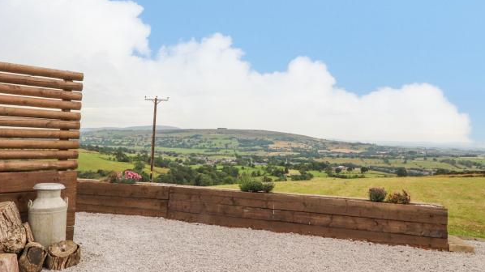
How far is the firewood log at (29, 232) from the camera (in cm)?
535.5
